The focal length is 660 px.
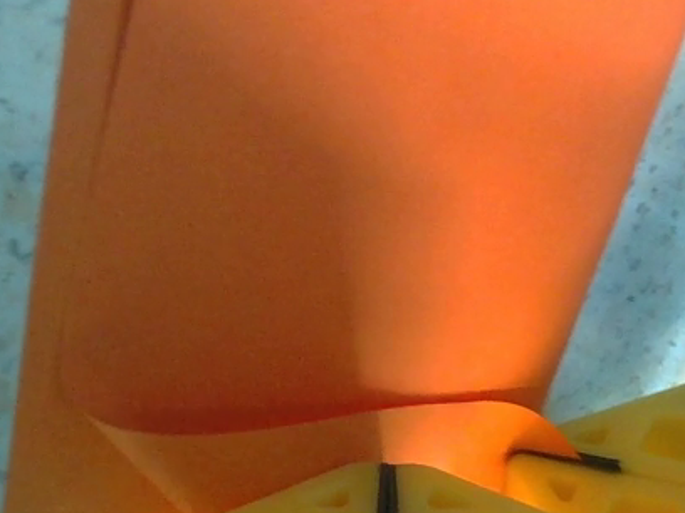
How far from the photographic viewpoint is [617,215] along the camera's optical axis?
0.402 feet

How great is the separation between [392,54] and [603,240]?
2.57 inches

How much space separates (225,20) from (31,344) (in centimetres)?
3.8

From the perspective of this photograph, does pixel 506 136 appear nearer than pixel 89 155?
No

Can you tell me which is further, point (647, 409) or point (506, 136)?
point (647, 409)

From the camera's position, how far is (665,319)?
15.2 centimetres

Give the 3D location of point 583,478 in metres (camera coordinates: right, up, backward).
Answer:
(0.042, -0.039, -0.111)

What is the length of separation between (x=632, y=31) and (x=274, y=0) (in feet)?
0.22

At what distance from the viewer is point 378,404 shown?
0.10 meters

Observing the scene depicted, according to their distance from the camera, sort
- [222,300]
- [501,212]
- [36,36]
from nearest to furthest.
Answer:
1. [36,36]
2. [222,300]
3. [501,212]

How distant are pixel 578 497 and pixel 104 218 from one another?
0.296 feet

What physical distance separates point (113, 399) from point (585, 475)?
8.1 centimetres

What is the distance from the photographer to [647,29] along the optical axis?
0.11 m

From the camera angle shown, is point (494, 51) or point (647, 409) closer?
point (494, 51)

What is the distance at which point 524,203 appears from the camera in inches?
4.12

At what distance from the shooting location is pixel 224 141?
0.233 ft

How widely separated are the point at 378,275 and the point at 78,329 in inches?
1.56

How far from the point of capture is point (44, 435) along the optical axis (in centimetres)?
7.0

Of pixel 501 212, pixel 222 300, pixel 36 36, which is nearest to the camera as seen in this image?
pixel 36 36

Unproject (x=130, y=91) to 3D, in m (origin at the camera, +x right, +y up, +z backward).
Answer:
(-0.020, 0.016, -0.063)

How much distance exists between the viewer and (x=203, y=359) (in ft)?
0.26

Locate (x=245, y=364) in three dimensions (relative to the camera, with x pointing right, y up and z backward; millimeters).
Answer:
(-12, -14, -83)

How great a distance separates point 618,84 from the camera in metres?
0.11
